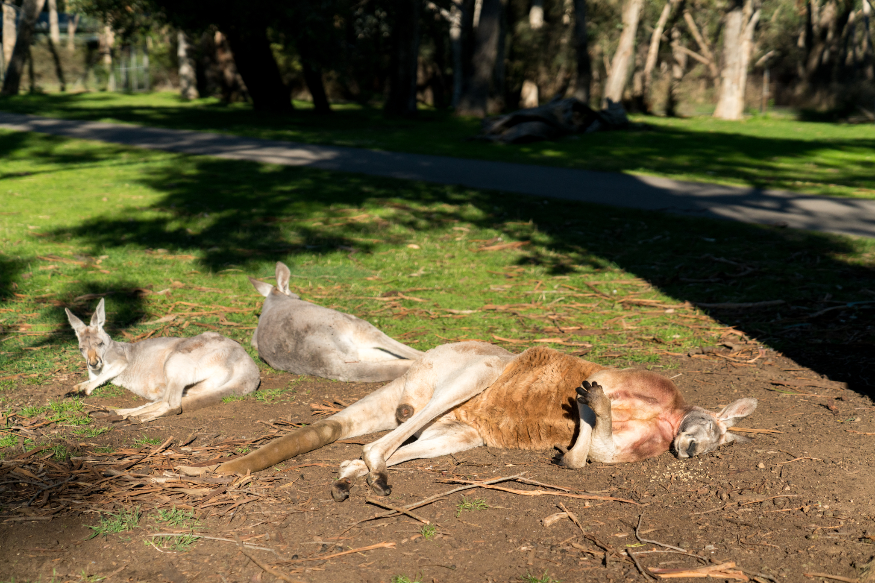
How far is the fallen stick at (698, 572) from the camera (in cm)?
268.8
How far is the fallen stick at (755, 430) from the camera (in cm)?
382.2
